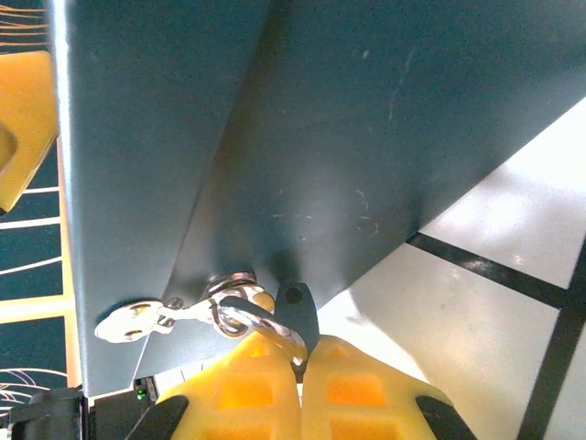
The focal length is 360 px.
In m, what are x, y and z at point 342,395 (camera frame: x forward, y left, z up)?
(0.070, -0.010, -0.034)

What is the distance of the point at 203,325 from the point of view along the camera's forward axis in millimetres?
95

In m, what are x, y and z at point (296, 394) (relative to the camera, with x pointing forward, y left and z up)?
(0.064, -0.001, -0.030)

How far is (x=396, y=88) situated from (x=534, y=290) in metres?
0.05

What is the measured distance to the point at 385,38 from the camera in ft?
0.12

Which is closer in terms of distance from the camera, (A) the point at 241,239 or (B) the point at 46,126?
(A) the point at 241,239

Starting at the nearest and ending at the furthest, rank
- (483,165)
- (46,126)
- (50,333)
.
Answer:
(483,165) → (46,126) → (50,333)

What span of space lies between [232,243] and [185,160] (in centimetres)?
2.3

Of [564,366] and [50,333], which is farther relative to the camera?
[50,333]

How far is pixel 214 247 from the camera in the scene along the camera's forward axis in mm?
64

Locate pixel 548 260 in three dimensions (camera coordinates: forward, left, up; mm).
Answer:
(65, -47, -7)

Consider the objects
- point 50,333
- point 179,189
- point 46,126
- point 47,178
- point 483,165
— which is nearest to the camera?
point 179,189

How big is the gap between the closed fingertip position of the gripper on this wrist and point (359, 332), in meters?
0.03

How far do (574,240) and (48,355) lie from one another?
82.6 centimetres

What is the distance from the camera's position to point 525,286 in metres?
0.07

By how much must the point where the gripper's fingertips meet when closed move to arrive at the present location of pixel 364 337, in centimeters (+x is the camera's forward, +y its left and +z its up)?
(1.6, -2.0, 0.0)

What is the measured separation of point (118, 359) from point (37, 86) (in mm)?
102

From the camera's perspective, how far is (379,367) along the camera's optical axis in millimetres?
73

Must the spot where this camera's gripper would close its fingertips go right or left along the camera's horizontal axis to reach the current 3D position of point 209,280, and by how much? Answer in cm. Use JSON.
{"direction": "left", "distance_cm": 1.9}

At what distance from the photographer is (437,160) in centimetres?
6.2

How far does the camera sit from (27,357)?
64.9 centimetres

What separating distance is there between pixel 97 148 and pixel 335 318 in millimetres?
99

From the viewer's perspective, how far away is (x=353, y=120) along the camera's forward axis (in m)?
0.05

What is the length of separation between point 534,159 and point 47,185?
69.8 centimetres

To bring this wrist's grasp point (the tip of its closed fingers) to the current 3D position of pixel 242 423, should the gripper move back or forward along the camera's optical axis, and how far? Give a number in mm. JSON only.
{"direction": "back", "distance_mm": 35}

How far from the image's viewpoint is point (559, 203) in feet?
0.21
